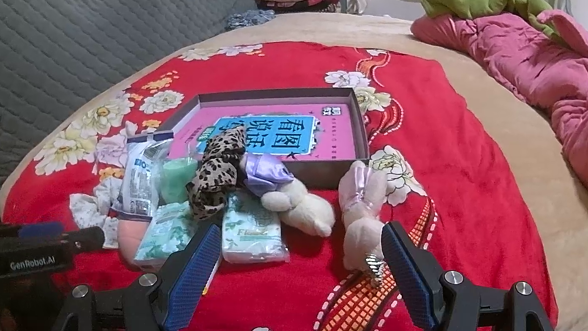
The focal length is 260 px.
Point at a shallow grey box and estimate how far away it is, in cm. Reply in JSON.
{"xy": [318, 174], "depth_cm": 27.5}
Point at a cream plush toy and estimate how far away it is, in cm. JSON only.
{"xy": [362, 187], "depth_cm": 22.0}
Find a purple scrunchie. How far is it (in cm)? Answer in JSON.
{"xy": [266, 172], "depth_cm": 22.1}
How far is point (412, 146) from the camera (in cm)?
35.1
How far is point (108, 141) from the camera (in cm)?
39.0
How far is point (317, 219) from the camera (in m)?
0.214
